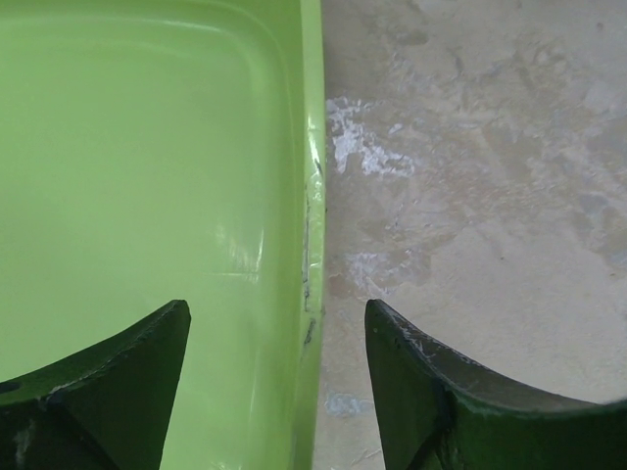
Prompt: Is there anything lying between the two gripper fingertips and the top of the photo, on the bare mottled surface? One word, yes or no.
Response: No

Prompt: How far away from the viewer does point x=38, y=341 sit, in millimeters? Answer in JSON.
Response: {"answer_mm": 227}

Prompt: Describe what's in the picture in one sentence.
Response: Two dark gripper fingers point in from the bottom, above a shiny light green tray-like object with a scuffed rim on the left and a mottled grey-beige surface on the right.

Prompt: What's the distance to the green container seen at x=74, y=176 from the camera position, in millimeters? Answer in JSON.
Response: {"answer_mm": 242}

